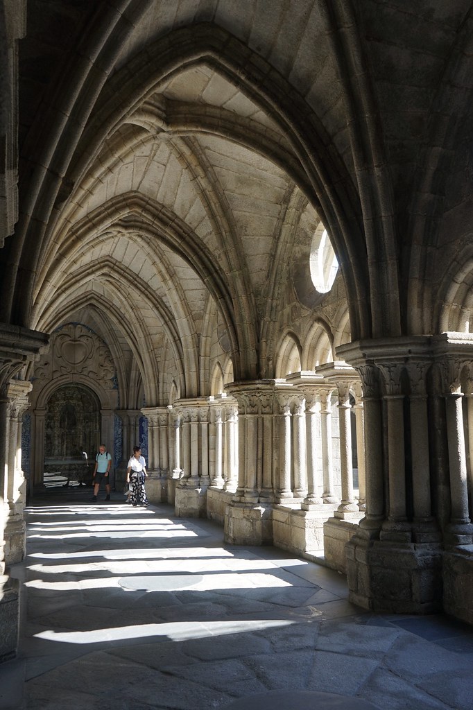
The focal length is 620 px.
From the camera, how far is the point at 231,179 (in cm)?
764

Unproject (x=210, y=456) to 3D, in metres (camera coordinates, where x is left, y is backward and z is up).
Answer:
(0.46, -10.98, -1.81)

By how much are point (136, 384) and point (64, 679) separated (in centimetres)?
1381

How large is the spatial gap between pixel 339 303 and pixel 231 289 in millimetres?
2019

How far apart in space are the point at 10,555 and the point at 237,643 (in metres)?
3.72

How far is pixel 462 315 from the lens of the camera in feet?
16.1

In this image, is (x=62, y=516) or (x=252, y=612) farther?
(x=62, y=516)

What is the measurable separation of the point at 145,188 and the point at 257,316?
230 centimetres

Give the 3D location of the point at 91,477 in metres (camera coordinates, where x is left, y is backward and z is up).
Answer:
(4.27, -18.08, -3.59)

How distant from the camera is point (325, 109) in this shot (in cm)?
536

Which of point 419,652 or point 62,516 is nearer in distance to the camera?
point 419,652

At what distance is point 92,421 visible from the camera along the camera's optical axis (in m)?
18.1

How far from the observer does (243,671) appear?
341 cm

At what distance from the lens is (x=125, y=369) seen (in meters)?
17.0

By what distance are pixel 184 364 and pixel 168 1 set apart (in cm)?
694

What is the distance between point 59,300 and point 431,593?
7074 millimetres

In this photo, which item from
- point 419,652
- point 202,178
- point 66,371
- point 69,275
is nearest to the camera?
point 419,652

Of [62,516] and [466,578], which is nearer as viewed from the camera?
[466,578]

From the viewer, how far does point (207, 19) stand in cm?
533

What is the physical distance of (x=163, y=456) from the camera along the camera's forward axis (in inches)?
538

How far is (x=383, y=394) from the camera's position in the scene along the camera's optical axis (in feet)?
16.4

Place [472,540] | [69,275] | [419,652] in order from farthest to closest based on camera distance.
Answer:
[69,275]
[472,540]
[419,652]

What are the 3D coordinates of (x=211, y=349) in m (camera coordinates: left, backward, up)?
(0.45, -10.89, 0.10)
